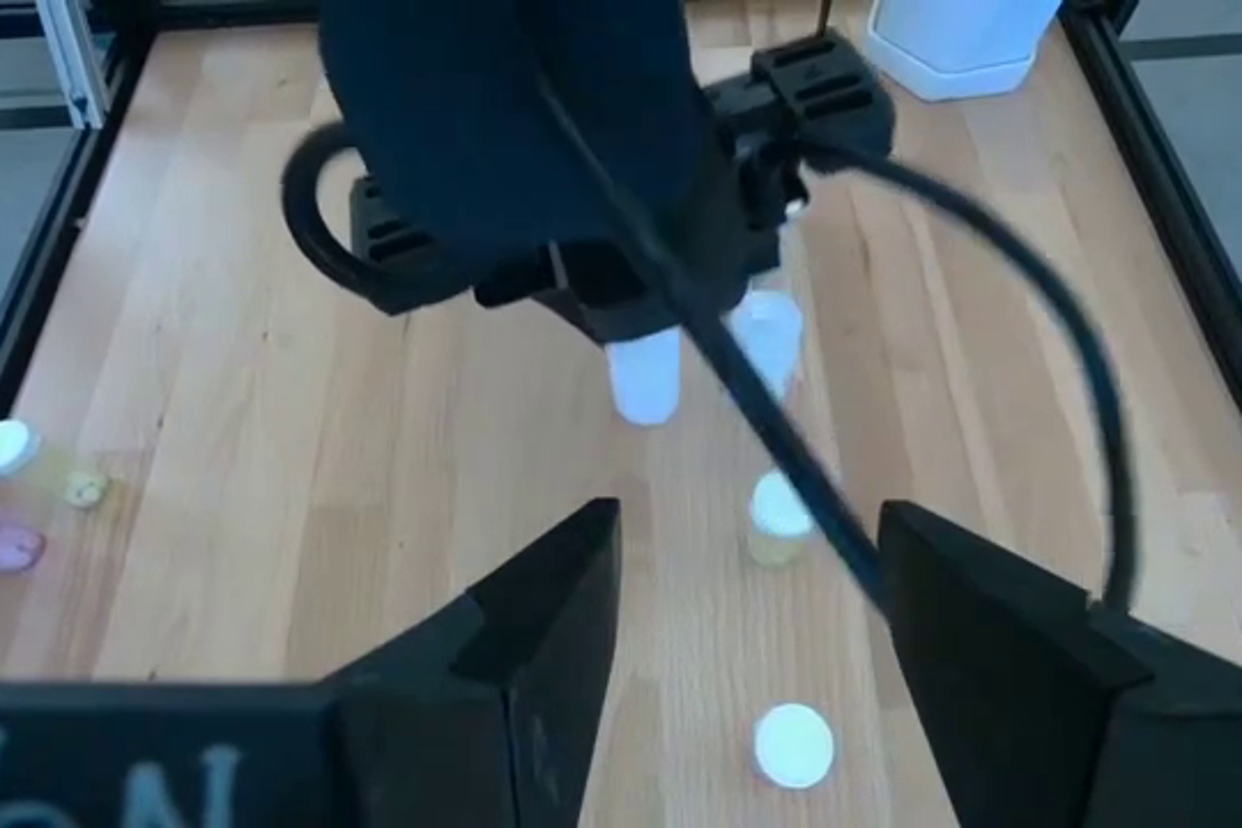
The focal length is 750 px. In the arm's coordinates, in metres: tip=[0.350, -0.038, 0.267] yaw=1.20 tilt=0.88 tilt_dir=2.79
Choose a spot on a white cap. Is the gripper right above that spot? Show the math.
White cap: at (794, 734)
Going straight down, the gripper lands at: (718, 729)
Offset right in the image ≈ 0.024 m
Offset up in the image ≈ -0.009 m
Image right, in the arm's axes = (cos(yaw), sin(yaw)) = (cos(1.20), sin(1.20)) = (0.362, 0.932)
Image up, in the arm's axes = (-sin(yaw), cos(yaw)) = (-0.932, 0.362)
Move = offset right · image right + offset up · image up = 0.024 · (0.362, 0.932) + (-0.009) · (-0.932, 0.362) = (0.017, 0.019) m
Goal = tip + move = (0.350, -0.038) + (0.017, 0.019) = (0.367, -0.019) m
Length of the move = √(0.017² + 0.019²) = 0.025 m
Lined up (within 0.02 m)? 0.025 ≥ 0.02, so no
